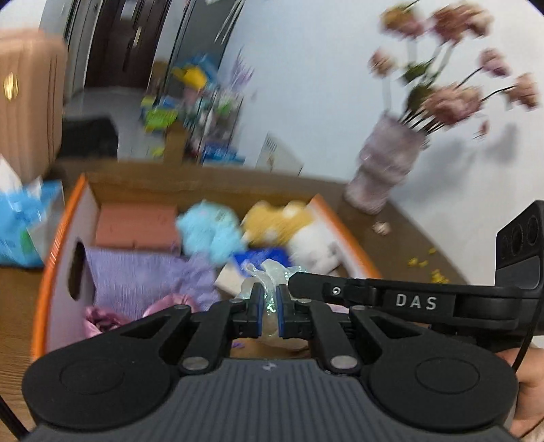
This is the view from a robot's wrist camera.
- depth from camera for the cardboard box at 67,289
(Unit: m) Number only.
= 0.158
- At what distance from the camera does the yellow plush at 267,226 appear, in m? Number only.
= 0.336
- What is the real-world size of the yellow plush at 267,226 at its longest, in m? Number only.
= 0.095
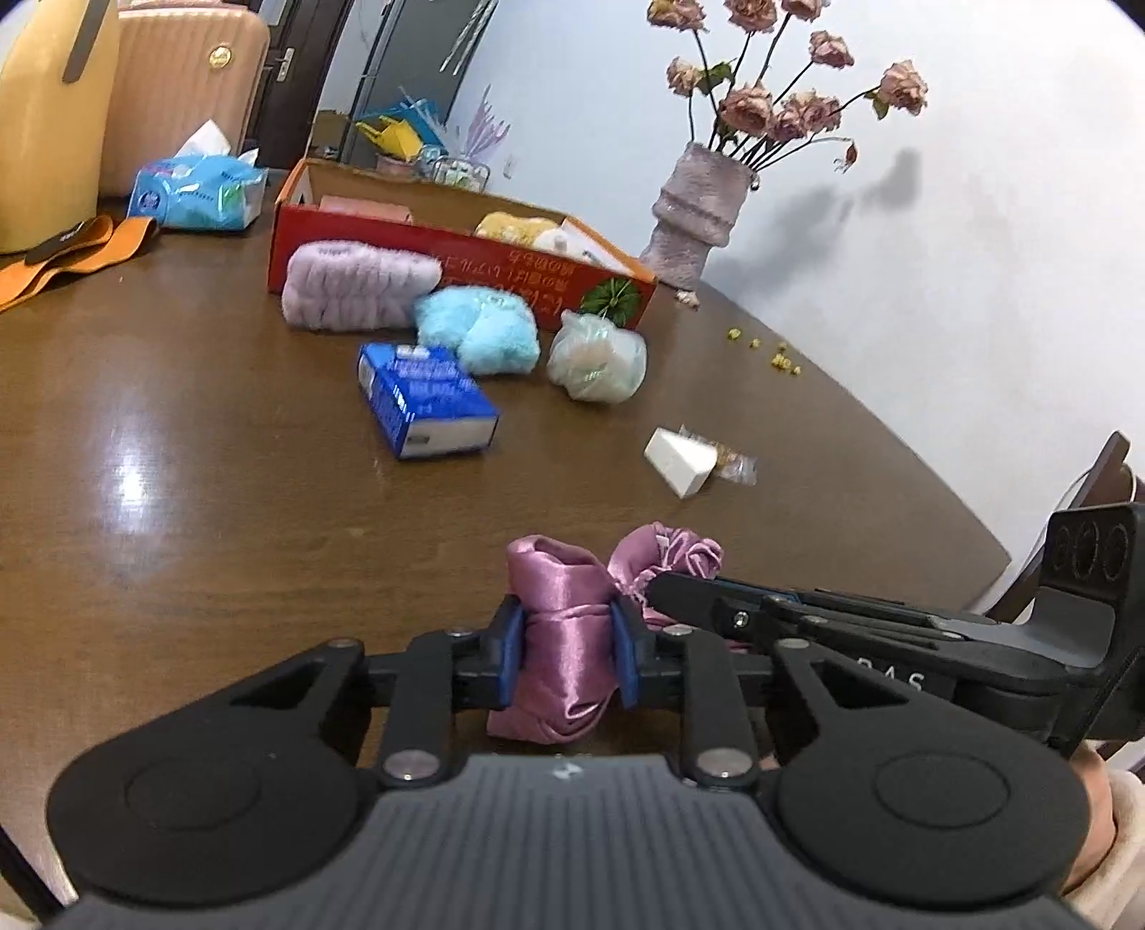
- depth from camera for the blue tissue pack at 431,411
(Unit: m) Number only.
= 0.251
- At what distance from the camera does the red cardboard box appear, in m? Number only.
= 0.429
